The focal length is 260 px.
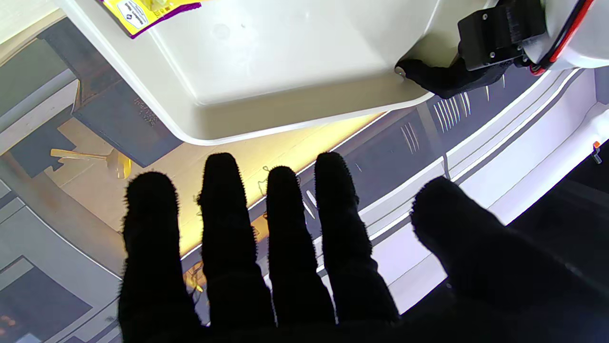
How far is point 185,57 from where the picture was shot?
0.28 metres

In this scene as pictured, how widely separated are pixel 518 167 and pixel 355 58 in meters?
0.82

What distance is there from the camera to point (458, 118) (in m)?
0.70

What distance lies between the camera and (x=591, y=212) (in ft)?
6.54

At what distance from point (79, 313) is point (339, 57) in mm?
706

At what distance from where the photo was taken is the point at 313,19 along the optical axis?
27.7 centimetres

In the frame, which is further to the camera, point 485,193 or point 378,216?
point 485,193

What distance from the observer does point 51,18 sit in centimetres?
38.9

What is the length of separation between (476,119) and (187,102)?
74.7 cm

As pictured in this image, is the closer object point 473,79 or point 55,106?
point 473,79

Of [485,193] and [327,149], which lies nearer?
[327,149]

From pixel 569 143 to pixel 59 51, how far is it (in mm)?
1438

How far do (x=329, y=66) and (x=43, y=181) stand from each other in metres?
0.52

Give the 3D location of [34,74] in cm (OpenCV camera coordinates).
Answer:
(-42.2, -15.3, 40.3)

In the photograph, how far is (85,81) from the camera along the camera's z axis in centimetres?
42.4

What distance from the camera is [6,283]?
474mm

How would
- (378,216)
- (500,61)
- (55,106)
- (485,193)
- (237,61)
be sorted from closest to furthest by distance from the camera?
1. (500,61)
2. (237,61)
3. (55,106)
4. (378,216)
5. (485,193)

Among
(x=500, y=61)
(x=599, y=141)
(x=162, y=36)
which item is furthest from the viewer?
(x=599, y=141)

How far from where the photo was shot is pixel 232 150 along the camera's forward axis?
55.4cm

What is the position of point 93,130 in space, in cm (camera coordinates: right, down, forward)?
(-35.7, -7.0, 44.5)

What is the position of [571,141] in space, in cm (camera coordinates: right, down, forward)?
(97.0, -10.5, 91.1)

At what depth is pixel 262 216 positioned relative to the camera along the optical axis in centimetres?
62.5

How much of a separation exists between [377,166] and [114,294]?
659 millimetres
